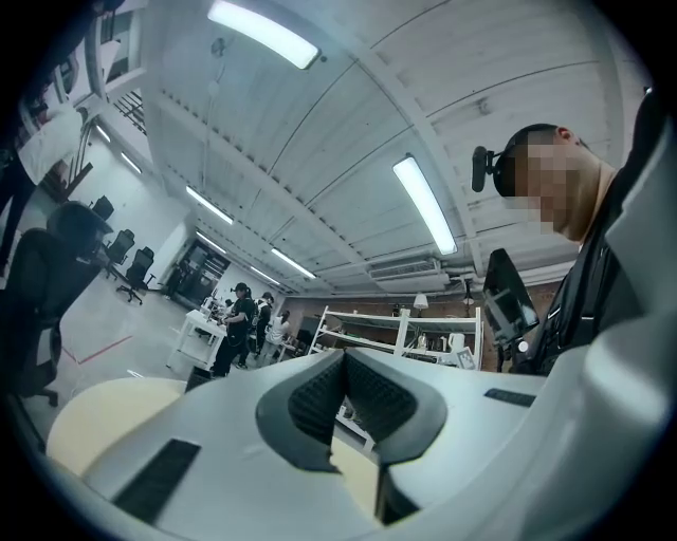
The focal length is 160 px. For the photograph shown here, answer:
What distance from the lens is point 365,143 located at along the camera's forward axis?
4.377 feet

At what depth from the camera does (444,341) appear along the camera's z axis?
5.774 ft

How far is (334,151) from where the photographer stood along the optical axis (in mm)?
1513

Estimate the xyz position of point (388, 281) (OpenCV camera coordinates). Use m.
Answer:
(0.895, 0.276, 2.893)

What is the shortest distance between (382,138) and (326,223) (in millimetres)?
1576

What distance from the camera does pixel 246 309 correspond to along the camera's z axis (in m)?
2.239

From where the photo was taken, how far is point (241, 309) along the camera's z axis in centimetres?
219.6

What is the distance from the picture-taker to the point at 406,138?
46.00 inches

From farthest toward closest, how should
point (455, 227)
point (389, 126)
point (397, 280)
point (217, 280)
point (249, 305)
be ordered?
point (217, 280)
point (397, 280)
point (249, 305)
point (455, 227)
point (389, 126)

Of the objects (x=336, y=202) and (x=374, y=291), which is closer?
(x=336, y=202)

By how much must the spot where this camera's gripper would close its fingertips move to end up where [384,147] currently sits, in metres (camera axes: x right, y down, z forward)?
(0.418, -1.216, 1.200)

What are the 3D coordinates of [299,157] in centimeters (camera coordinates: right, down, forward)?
(-49.3, -132.3, 168.7)

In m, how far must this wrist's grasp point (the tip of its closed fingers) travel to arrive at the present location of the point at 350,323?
3.901

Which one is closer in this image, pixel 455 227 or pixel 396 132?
pixel 396 132

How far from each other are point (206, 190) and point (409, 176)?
4005 mm

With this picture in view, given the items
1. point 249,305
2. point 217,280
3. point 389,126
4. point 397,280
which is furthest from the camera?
point 217,280

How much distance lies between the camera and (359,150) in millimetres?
1425

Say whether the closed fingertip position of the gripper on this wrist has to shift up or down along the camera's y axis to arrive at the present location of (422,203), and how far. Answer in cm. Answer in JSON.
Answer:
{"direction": "up", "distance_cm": 62.7}

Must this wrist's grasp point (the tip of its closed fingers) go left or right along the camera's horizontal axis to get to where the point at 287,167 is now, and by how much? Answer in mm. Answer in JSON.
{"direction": "left", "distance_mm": 714}

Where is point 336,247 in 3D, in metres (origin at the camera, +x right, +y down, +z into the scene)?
(-0.064, -0.334, 2.773)

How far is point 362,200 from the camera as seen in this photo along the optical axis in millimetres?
1970

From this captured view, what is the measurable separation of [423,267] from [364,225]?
1.125m

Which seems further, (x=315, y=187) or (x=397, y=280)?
(x=397, y=280)

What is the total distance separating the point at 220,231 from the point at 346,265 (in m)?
4.259

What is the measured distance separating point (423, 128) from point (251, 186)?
8.521ft

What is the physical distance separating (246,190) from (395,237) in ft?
8.713

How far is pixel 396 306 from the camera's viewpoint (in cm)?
248.0
